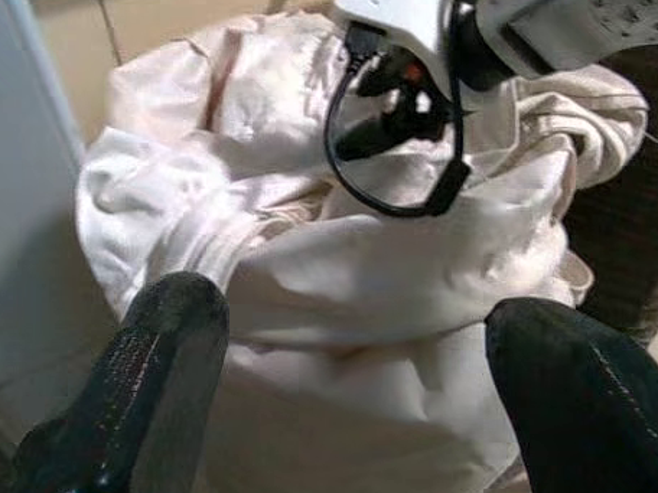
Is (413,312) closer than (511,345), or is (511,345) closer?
(511,345)

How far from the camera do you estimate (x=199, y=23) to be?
0.600 m

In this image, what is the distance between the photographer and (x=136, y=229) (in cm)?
34.3

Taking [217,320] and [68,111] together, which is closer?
[217,320]

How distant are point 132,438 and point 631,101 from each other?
485mm

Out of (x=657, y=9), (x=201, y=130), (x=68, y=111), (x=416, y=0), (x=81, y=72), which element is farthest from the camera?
(x=81, y=72)

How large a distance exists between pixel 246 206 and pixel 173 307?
0.925ft

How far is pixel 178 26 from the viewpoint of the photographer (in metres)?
0.591

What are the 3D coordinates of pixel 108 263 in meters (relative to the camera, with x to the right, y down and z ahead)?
(-0.126, 0.009, 0.331)

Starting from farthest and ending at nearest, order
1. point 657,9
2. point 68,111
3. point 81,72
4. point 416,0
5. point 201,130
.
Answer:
point 81,72, point 201,130, point 68,111, point 416,0, point 657,9

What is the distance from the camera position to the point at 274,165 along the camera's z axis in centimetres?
42.7

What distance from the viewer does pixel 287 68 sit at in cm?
48.6

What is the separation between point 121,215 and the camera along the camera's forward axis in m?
0.346

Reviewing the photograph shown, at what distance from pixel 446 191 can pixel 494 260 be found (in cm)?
7.0

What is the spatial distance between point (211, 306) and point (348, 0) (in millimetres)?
234

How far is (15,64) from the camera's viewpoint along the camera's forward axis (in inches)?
12.50

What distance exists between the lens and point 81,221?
0.328 meters

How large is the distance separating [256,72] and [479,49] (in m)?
0.225

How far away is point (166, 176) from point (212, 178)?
32 millimetres

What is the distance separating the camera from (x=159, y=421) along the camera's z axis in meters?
0.064

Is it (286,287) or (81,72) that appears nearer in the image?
(286,287)

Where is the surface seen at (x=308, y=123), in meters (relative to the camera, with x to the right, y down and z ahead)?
(-0.016, -0.090, 0.431)

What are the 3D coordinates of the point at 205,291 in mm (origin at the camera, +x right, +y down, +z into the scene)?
(-20, 7, 94)
